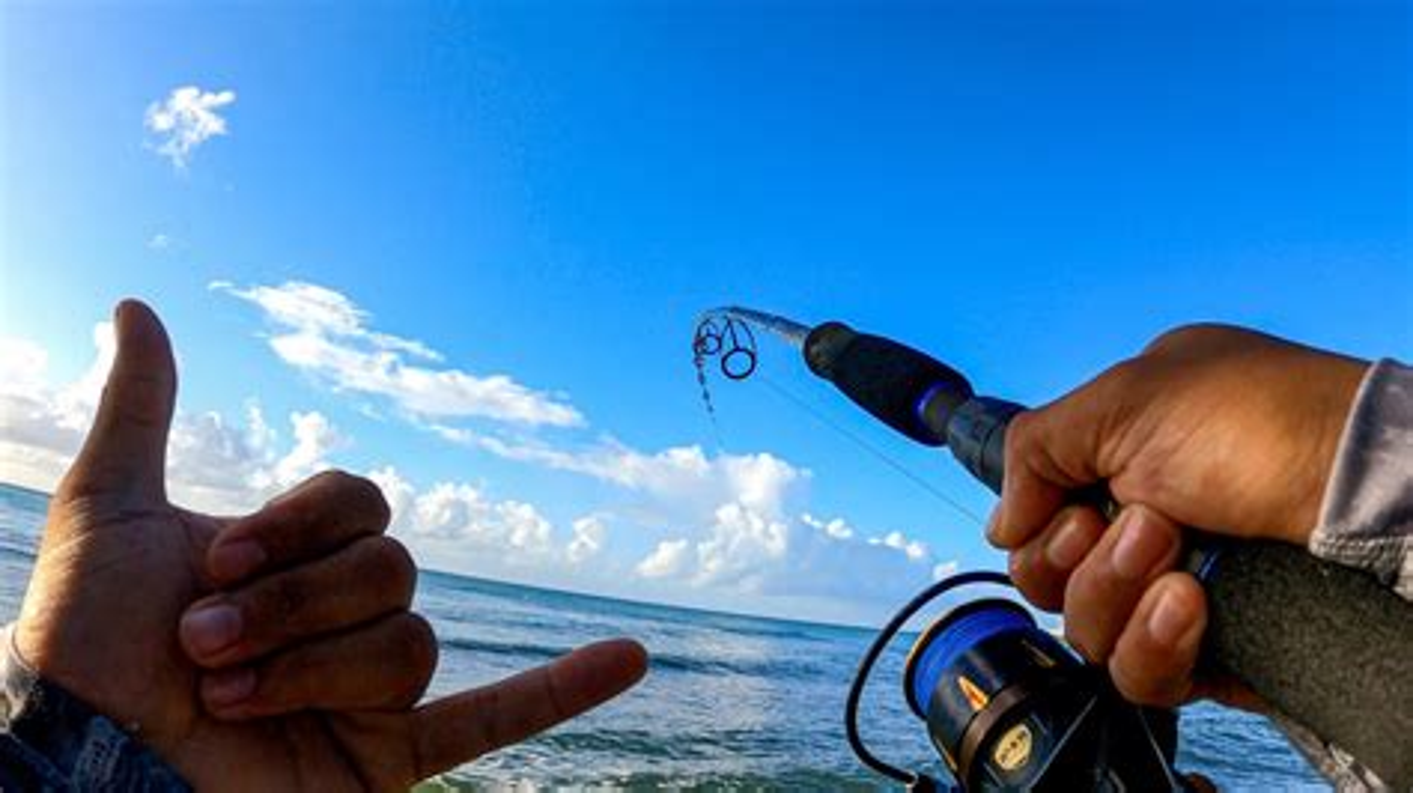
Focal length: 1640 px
1. Camera-to-black rod grip at column 886, row 380 range?
83cm
2. Give me the depth of the point at column 1122, row 409.
56cm
3. So how far is the point at column 1193, row 573 from the black rod grip at column 886, row 380?
29cm
4. Are the camera and the point at column 1256, row 526 separated by more than 30cm? Answer yes or no.
yes
